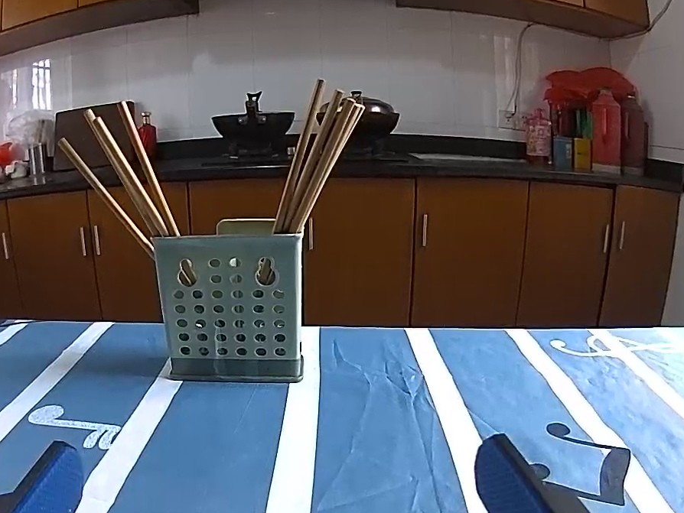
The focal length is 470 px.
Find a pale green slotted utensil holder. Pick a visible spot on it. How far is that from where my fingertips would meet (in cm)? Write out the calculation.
Where the fingertips would meet: at (284, 437), depth ≈ 12.9 cm
Pale green slotted utensil holder: at (232, 288), depth ≈ 41.5 cm
Forward = object depth - fingertip depth = 41.5 - 12.9 = 28.6 cm
Right of the fingertips ≈ -4.4 cm
Down from the fingertips ≈ -5.3 cm
Total distance = √(forward² + right² + down²) = √(28.6² + (-4.4)² + (-5.3)²) = 29.4 cm
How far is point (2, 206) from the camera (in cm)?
158.9
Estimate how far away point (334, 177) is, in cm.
148.2
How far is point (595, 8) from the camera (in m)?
1.32
